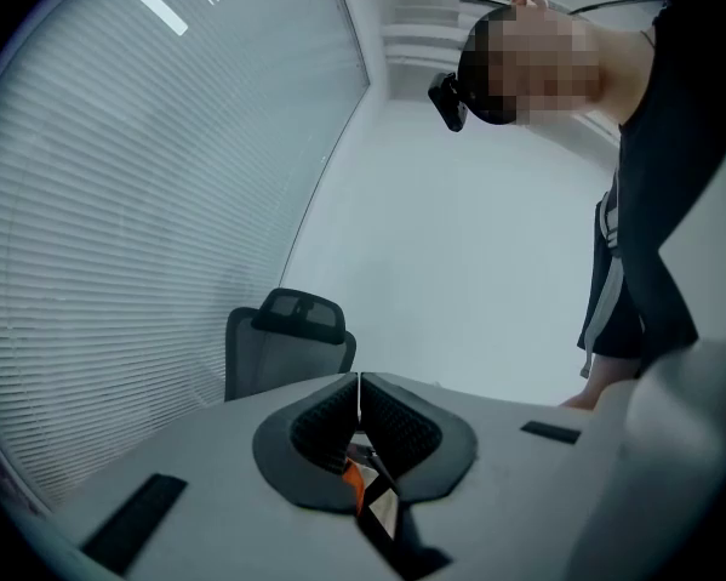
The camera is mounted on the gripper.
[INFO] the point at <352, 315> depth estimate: 39.0 inches
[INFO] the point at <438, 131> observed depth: 39.0 inches
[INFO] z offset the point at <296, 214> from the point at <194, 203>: 16.9 inches
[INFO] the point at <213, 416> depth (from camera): 2.0 inches
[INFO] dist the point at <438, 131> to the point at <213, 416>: 63.7 inches
